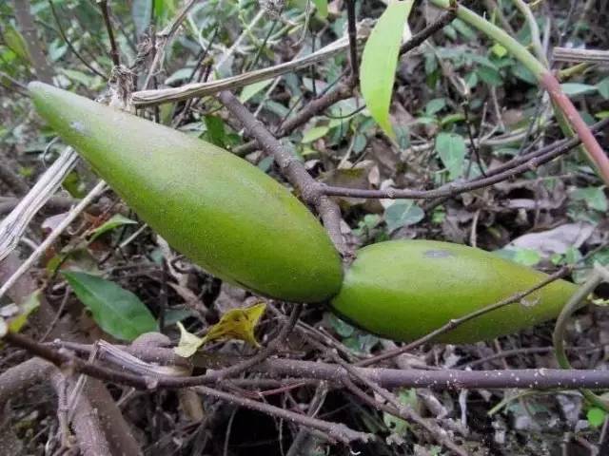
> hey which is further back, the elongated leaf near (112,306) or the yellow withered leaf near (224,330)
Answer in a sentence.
I think the elongated leaf.
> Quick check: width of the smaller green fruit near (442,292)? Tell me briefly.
Somewhere near 31 mm.
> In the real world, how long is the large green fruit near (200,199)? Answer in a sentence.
It's 112 mm long.
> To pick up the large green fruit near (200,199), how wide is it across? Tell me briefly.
Around 33 mm, I'd say.
